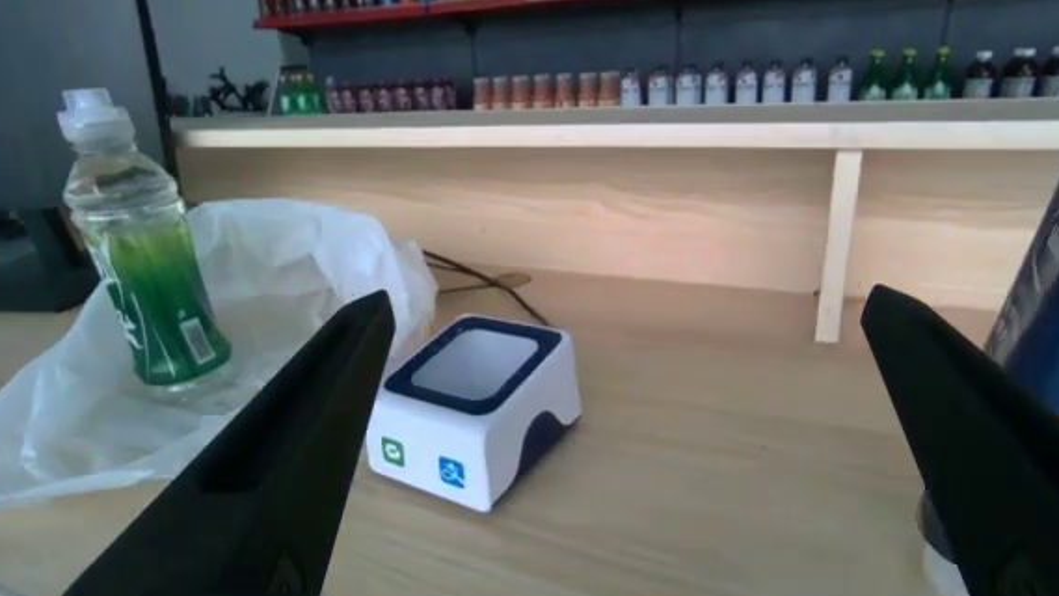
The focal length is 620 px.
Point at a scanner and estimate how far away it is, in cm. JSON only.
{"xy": [468, 412], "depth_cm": 35.6}
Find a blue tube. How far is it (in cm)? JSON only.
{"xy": [1058, 278], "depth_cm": 20.5}
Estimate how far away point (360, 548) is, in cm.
35.3
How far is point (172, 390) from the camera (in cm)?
51.2
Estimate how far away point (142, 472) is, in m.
0.371
